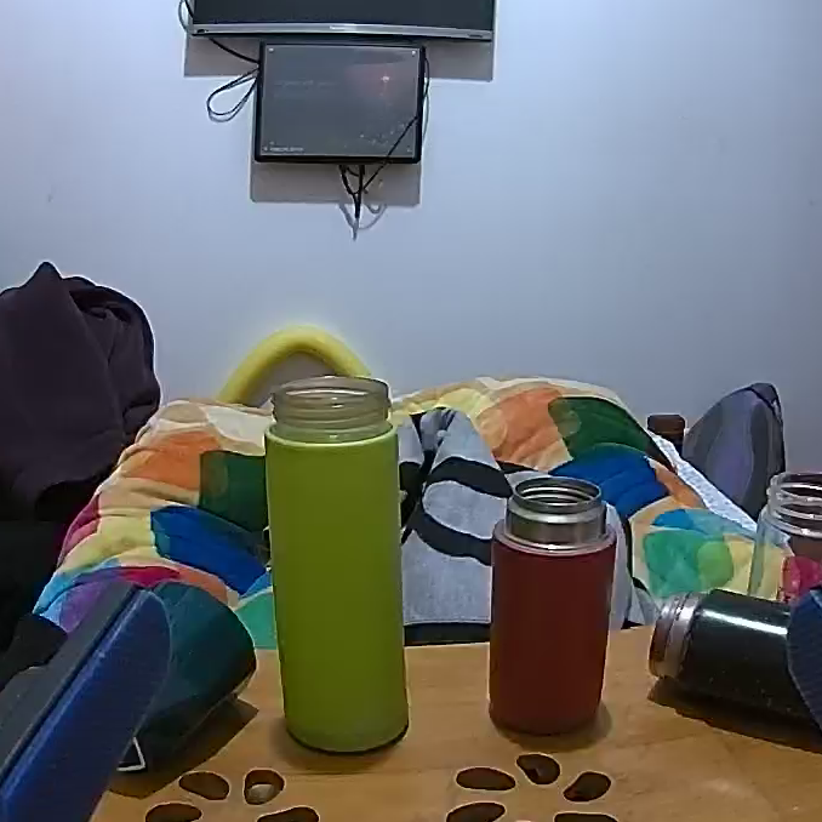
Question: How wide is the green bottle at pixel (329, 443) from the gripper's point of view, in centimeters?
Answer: 5.9 cm

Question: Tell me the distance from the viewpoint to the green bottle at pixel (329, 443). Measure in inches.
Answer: 12.2 in

